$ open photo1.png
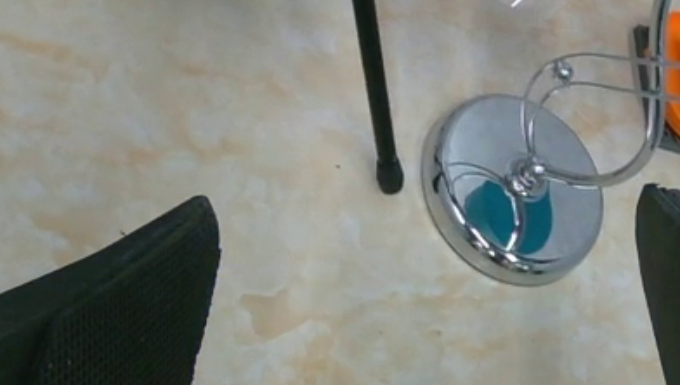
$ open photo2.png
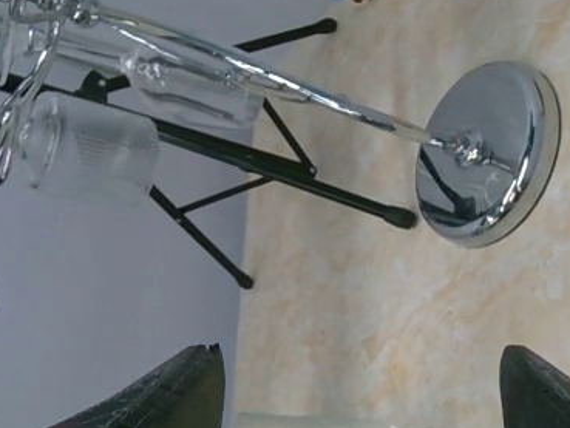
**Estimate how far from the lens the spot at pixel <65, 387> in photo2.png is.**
0.837 meters

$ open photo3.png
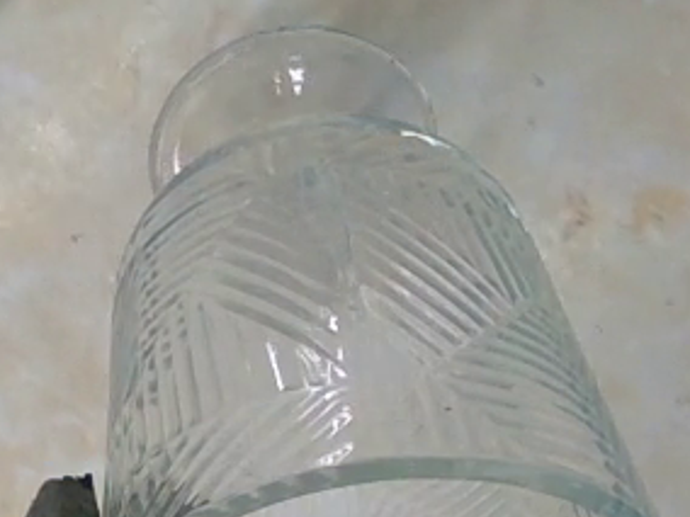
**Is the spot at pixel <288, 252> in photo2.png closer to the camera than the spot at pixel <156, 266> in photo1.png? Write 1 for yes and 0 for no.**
0

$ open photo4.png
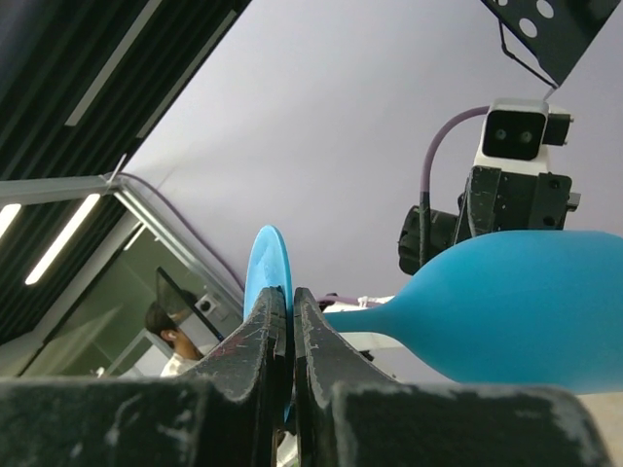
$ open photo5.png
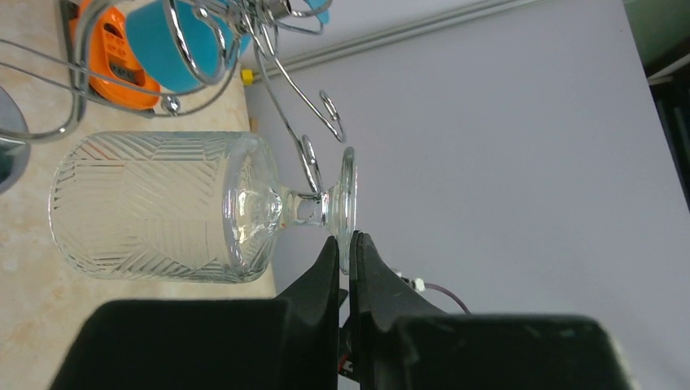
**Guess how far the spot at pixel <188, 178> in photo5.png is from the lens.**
0.135 meters

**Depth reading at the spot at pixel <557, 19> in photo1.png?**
0.645 meters

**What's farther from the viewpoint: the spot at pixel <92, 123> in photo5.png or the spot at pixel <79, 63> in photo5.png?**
The spot at pixel <92, 123> in photo5.png

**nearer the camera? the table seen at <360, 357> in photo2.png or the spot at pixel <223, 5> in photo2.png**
The table seen at <360, 357> in photo2.png

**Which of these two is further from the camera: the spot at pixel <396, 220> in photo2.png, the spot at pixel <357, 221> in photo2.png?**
The spot at pixel <357, 221> in photo2.png

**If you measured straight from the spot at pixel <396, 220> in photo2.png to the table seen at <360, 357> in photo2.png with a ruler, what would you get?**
0.137 meters

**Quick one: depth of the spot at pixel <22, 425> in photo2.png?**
0.803 meters

